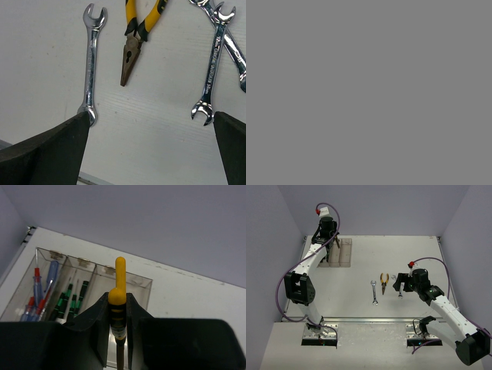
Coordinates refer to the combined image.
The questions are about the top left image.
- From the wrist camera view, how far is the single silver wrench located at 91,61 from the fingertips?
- 20.0 cm
